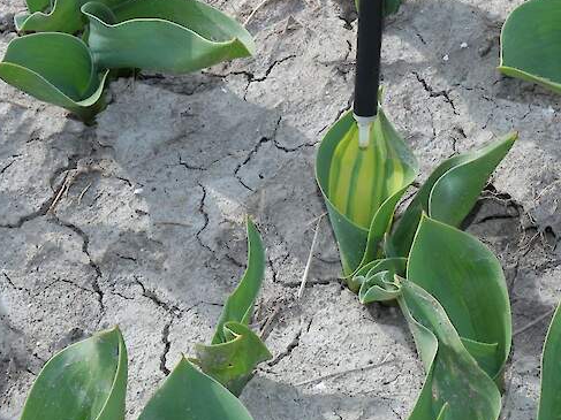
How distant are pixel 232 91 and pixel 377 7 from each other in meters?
0.73

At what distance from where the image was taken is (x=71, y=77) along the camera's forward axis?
2549 mm

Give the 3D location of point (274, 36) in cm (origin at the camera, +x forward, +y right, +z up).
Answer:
(277, -1, 37)

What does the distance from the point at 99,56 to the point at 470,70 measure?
745 millimetres

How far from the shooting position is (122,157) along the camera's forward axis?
258cm

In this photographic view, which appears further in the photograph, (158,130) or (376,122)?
(158,130)

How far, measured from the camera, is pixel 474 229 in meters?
2.40

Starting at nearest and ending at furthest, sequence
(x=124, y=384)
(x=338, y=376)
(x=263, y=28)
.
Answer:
1. (x=124, y=384)
2. (x=338, y=376)
3. (x=263, y=28)

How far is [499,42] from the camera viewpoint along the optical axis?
108 inches

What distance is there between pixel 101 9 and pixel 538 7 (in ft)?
2.80

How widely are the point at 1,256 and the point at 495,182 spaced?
923 mm

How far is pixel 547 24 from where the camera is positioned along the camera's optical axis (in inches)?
96.2

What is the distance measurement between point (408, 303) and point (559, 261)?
458 mm

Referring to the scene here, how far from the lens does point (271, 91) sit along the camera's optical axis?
105 inches

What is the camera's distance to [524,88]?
263cm

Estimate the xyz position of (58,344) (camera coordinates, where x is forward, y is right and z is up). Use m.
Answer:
(2.31, -0.38, -0.23)

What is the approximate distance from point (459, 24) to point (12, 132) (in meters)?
0.94

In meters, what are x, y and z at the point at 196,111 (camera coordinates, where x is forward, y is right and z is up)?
(2.65, -0.17, 0.20)

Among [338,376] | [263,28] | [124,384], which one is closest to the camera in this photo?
[124,384]

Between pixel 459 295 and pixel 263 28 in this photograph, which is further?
pixel 263 28

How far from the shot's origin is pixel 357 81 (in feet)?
6.88

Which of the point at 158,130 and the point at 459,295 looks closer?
the point at 459,295

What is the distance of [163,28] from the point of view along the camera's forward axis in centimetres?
245
